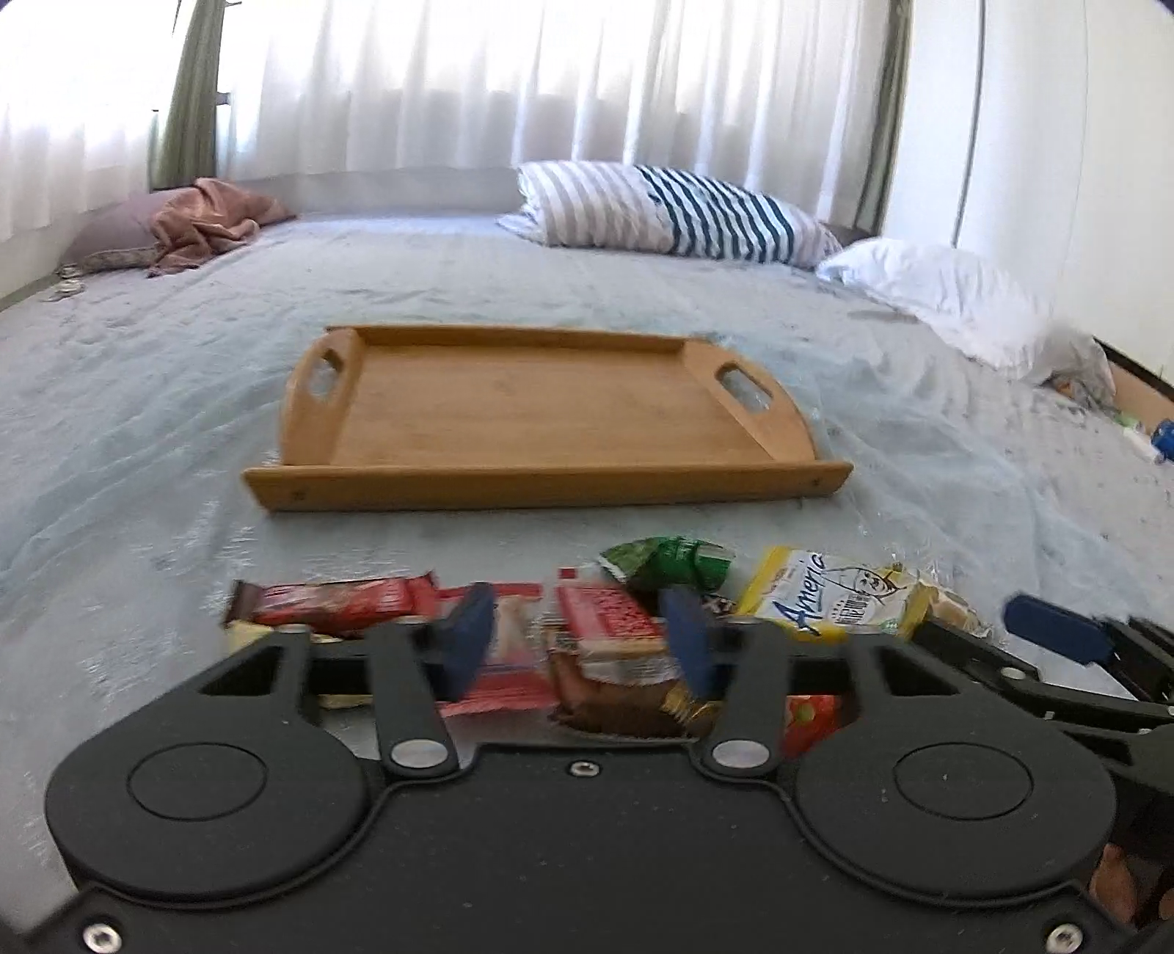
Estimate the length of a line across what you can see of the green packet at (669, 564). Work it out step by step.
Actual size ≈ 6.4 cm
Edges: (598, 562), (730, 566)
Size in pixels = √((730 - 598)² + (566 - 562)²) = 132 px
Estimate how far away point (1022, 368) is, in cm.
79.2
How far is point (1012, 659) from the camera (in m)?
0.121
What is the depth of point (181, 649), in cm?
17.7
